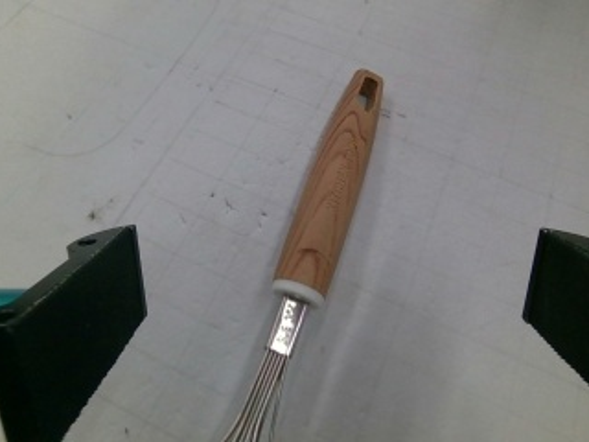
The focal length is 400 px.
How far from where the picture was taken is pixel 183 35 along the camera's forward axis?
22.2 centimetres

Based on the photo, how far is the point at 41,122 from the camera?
0.20 meters

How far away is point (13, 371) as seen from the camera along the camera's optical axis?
5.6cm

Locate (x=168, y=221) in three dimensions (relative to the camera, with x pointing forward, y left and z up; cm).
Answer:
(17.5, 5.5, 0.0)

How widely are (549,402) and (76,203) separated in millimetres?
210

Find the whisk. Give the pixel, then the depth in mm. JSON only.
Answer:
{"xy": [328, 196], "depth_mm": 160}

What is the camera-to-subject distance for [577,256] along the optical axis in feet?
0.25

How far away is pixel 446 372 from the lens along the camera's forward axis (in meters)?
0.15

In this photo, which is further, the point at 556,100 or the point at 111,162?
the point at 556,100

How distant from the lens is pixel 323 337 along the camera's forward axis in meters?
0.16

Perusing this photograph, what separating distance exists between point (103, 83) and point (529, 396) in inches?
9.42

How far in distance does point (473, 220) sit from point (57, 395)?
0.17 meters

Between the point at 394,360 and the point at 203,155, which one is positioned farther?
the point at 203,155

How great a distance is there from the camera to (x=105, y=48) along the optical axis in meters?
0.22

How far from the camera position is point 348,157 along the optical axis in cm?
17.0

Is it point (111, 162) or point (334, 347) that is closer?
point (334, 347)

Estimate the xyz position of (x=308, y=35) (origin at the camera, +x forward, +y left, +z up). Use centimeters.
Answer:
(22.5, -0.8, 10.5)

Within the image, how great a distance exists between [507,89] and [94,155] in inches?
8.44
